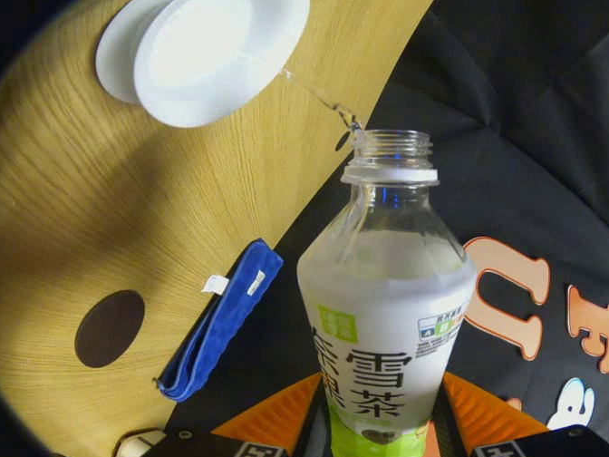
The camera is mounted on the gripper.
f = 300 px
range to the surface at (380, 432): 0.10 m
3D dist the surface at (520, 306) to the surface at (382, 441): 0.64 m
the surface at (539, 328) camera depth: 0.49 m
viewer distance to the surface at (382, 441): 0.10 m
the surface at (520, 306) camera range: 0.52 m
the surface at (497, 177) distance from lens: 0.68 m
